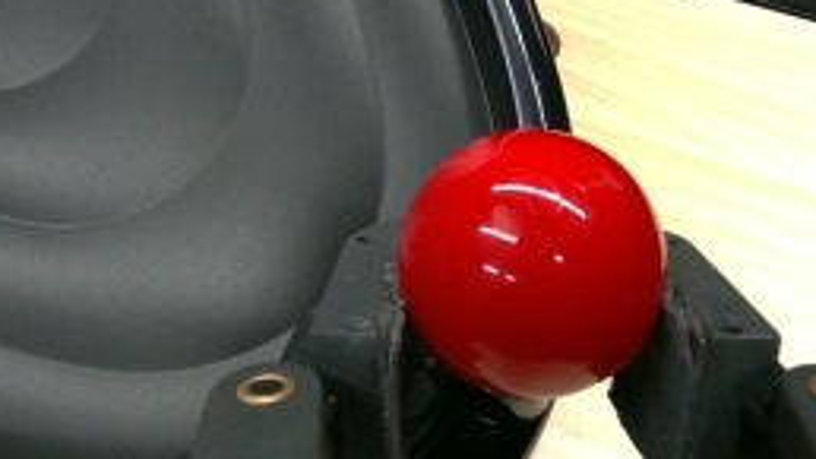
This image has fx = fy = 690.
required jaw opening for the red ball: 3 cm
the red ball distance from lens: 8 cm
